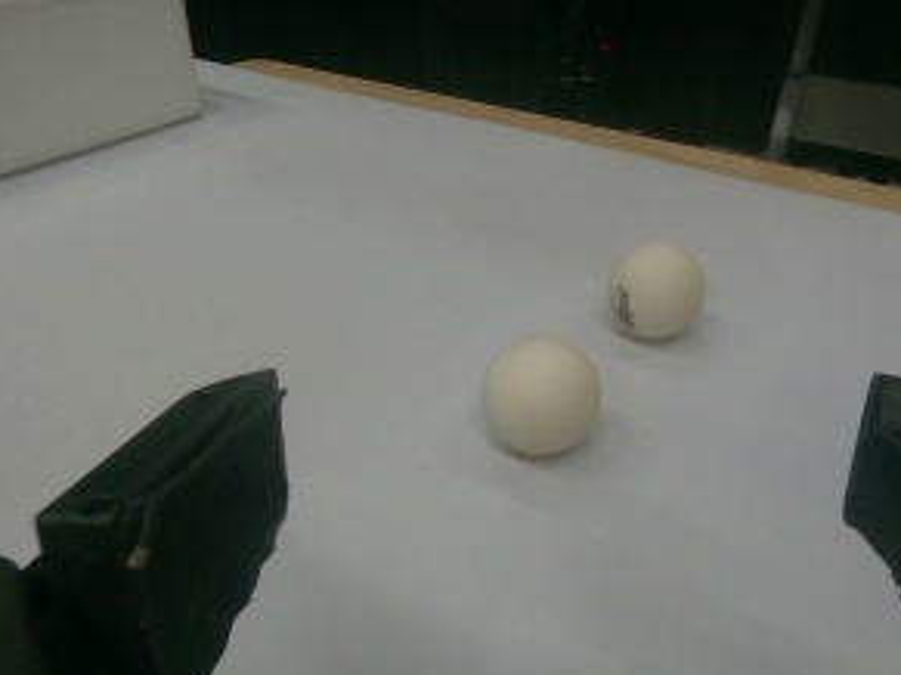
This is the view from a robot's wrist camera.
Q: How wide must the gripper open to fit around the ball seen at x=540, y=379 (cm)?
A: 3.8 centimetres.
